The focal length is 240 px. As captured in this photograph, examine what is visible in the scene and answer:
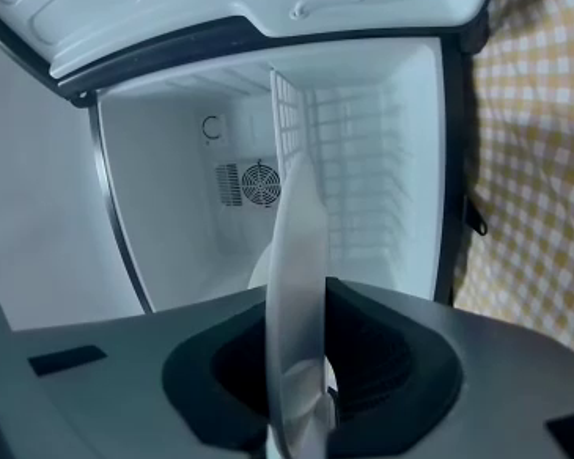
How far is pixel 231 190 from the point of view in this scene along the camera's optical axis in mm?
488

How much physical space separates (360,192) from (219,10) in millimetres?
381

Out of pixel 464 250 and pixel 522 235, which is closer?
pixel 522 235

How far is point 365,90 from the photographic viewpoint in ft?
1.15

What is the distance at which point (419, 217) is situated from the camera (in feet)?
0.93

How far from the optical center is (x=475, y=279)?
235 mm

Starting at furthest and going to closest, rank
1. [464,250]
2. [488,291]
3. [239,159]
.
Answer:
[239,159] → [464,250] → [488,291]

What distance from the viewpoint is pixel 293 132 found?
32.3cm

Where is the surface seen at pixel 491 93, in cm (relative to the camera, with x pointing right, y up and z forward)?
(19.0, 11.6, 14.9)

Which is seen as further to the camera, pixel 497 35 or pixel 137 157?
pixel 137 157

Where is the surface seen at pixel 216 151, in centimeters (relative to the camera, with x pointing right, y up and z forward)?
(-14.6, 15.1, 45.8)

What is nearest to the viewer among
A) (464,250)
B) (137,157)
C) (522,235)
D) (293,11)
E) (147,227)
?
(293,11)

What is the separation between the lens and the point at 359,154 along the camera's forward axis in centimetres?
40.6

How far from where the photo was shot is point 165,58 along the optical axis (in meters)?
0.16

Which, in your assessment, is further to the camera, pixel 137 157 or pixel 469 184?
pixel 137 157

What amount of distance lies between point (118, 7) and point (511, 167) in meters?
0.36

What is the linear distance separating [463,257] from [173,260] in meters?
0.45

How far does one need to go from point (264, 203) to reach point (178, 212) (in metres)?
0.17

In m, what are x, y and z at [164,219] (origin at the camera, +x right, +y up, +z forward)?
(-0.209, 0.010, 0.397)

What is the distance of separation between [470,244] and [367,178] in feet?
0.75

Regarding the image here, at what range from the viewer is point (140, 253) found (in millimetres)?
355

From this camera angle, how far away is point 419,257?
300mm

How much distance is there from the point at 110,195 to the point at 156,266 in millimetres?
137
